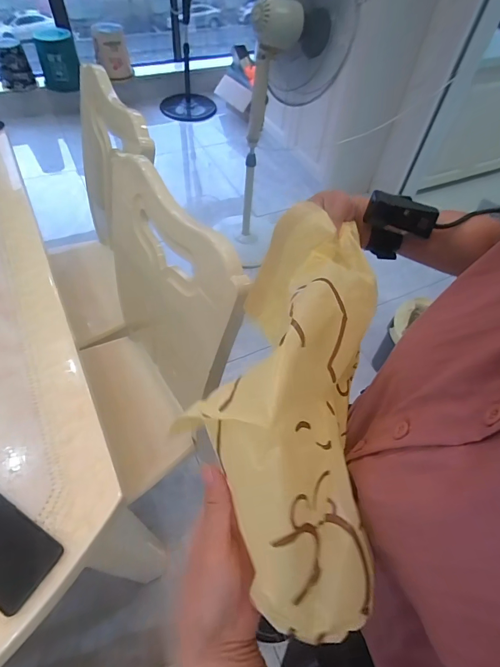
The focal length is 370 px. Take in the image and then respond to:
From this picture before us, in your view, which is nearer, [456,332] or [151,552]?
[456,332]

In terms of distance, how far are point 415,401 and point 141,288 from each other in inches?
36.45

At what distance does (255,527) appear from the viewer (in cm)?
20.3

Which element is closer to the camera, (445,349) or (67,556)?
(445,349)

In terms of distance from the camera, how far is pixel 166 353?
2.902ft

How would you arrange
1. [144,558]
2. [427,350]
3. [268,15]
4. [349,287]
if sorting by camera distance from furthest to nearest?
[268,15] → [144,558] → [349,287] → [427,350]

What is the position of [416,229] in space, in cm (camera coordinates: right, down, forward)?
(17.2, -10.7, 38.0)

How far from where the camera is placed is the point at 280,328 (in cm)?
37.3

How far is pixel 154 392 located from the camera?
966 mm

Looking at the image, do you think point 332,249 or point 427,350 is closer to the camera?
point 427,350

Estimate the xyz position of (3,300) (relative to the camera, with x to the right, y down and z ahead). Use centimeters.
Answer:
(-44.8, -6.0, 67.0)

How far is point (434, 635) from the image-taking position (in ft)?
0.696

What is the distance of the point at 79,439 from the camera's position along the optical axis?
0.511 m

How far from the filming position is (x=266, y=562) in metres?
0.201

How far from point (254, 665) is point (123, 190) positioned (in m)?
0.730

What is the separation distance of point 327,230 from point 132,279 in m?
0.823

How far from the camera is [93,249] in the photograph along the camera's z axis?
1213 mm

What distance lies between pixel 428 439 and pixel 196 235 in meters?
0.450

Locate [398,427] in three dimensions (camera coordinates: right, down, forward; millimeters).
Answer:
(97, 61, 240)

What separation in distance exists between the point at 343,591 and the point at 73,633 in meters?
1.171

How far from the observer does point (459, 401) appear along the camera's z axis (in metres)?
0.211

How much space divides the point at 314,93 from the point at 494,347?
59.86 inches

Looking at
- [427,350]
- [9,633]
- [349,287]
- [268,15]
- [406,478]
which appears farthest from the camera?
[268,15]
